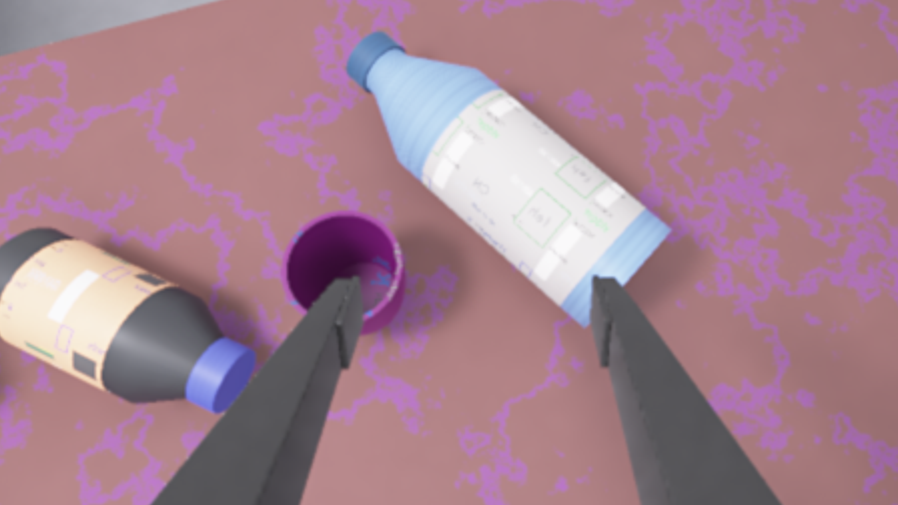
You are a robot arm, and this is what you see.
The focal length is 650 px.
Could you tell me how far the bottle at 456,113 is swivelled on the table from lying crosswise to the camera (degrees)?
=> 44
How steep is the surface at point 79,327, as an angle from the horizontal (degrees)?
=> 14
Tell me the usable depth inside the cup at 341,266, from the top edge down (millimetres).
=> 56
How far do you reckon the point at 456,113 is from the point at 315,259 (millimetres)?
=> 94
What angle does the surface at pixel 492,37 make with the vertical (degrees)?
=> 90
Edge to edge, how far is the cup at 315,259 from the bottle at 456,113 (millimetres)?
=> 34
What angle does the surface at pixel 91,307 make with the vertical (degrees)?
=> 84
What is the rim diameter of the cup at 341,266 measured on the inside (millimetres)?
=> 46
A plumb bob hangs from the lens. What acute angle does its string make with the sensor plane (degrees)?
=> 73
